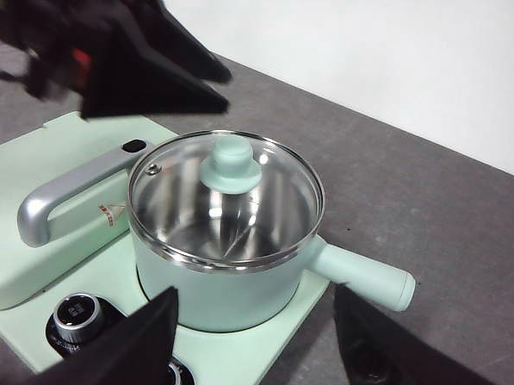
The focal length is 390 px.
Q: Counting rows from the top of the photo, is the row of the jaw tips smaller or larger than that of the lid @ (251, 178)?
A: larger
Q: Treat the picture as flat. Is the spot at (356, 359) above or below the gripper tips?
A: below
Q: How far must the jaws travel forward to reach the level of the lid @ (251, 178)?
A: approx. 18.0 centimeters
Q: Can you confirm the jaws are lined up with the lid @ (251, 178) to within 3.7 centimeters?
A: yep
